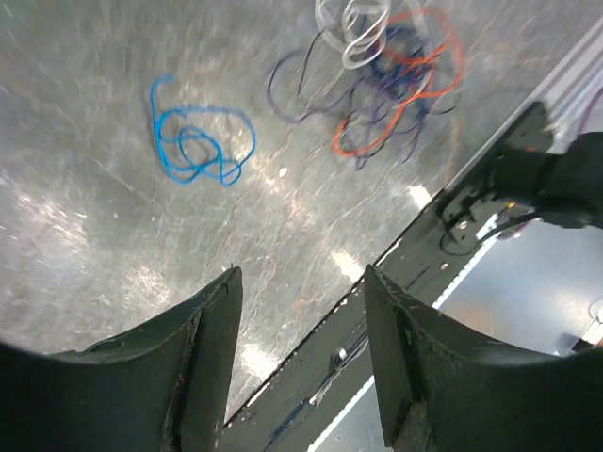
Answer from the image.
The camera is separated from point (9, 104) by 23 cm.
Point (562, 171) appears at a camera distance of 35 cm.
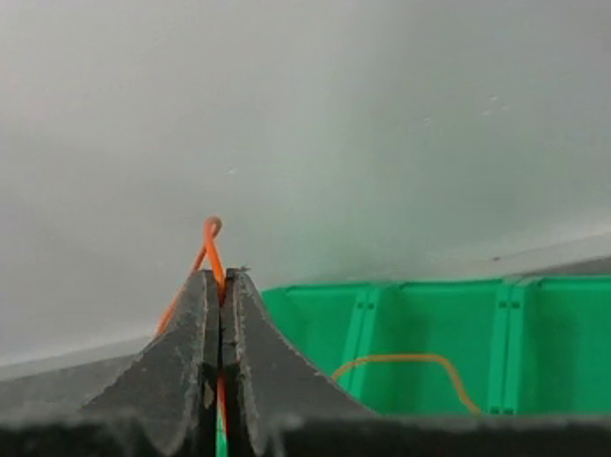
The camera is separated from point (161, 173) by 63 cm.
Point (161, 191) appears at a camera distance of 65 cm.
